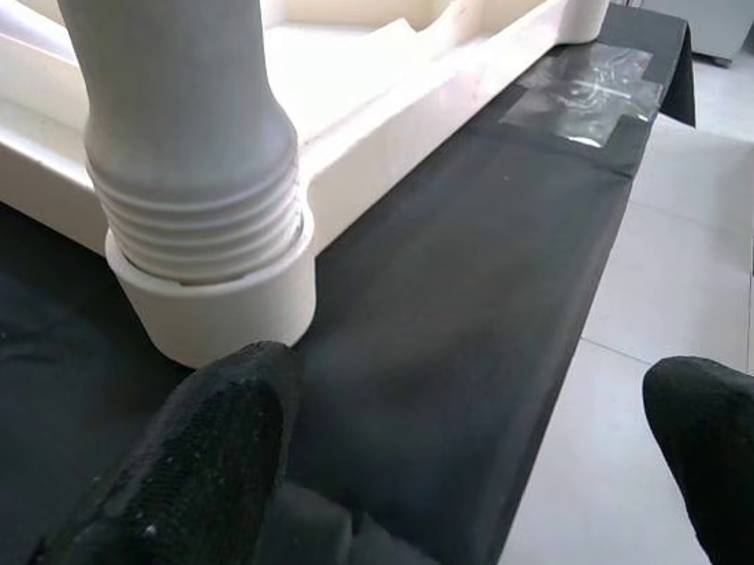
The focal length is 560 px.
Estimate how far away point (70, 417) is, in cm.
15.1
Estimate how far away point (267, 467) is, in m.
0.080
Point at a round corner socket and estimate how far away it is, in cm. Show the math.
Pixel: (197, 324)
Edge pixels: (130, 301), (314, 280)
Apparent size = sqrt((314 - 130)^2 + (301 - 280)^2) = 185 px
True size: about 4.9 cm
Distance from the camera = focal length * true size / apparent size = 560 * 4.9 / 185 = 14.8 cm
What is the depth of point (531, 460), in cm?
16.1
